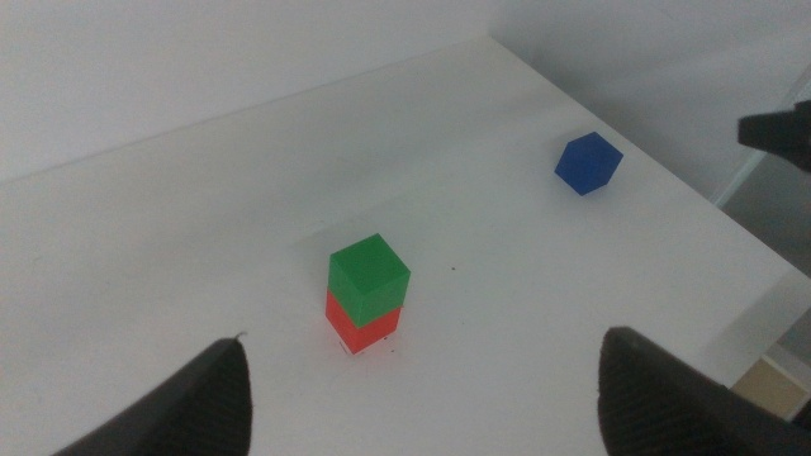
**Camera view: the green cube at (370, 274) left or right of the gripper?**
left

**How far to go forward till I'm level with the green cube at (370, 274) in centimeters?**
32.6 cm

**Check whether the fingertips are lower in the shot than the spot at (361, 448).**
no

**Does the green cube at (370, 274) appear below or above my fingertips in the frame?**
above

